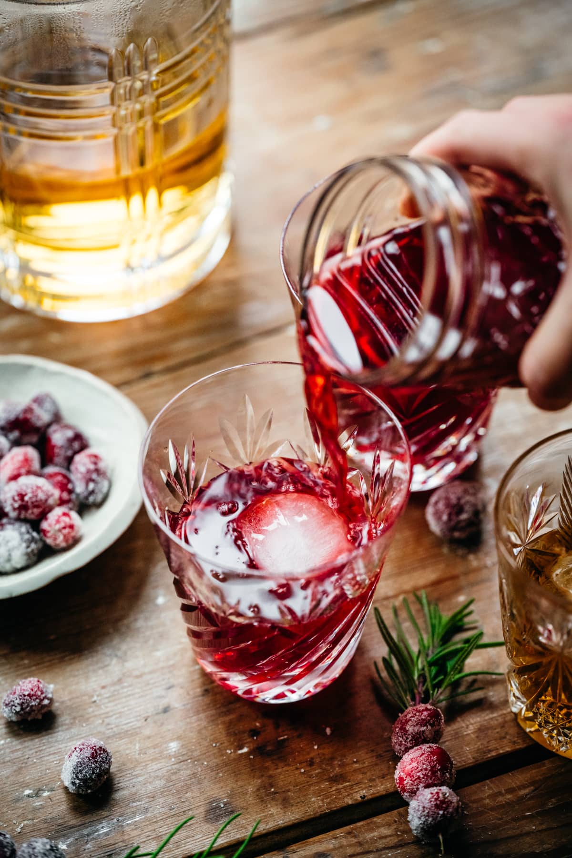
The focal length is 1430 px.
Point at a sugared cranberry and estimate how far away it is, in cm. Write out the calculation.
Position in the image: (456, 510)
Edge pixels: (437, 536), (477, 483)
Size in pixels = √((477 - 437)² + (536 - 483)²) = 66 px
True size ≈ 2.1 cm
Distance from the camera = focal length · true size / size in pixels = 1430 · 2.1 / 66 = 45.5 cm
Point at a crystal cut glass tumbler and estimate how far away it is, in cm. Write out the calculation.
Position in the image: (271, 525)
Edge pixels: (253, 365), (289, 700)
Size in pixels = √((289 - 253)² + (700 - 365)²) = 337 px
True size ≈ 9.7 cm
Distance from the camera = focal length · true size / size in pixels = 1430 · 9.7 / 337 = 41.2 cm
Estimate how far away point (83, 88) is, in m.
0.449
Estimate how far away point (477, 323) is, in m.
0.351
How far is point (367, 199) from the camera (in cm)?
42.3
